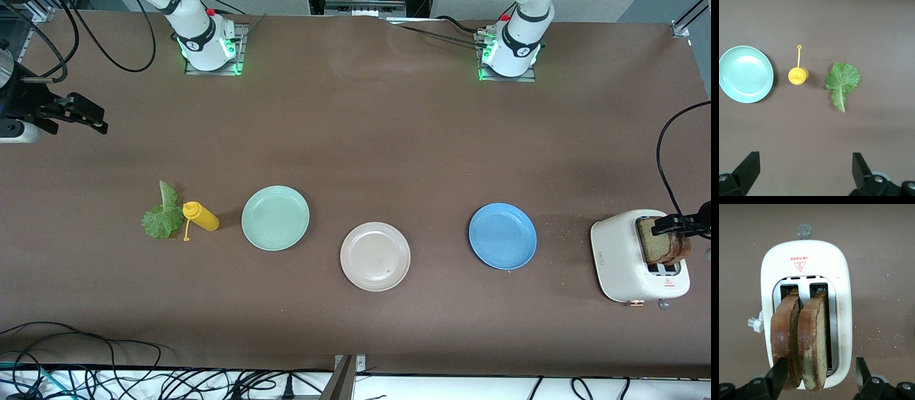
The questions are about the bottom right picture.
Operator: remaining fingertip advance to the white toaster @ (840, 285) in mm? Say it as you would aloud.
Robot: fifty-seven millimetres
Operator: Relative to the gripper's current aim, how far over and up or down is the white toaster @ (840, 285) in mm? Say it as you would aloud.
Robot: right: twenty-two millimetres; up: eighty-two millimetres
